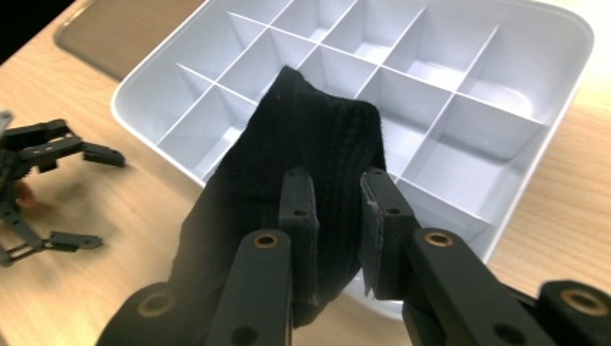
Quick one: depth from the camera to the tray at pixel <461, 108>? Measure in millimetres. 228 millimetres from the camera.
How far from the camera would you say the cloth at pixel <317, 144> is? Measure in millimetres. About 102 millimetres from the camera.
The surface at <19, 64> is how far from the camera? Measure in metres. The depth is 0.473 metres.
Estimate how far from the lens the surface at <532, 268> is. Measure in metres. 0.216 metres, roughly.
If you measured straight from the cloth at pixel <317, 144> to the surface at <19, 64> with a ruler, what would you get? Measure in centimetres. Somewhere around 59.5 centimetres.
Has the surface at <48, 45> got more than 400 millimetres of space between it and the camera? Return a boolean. true
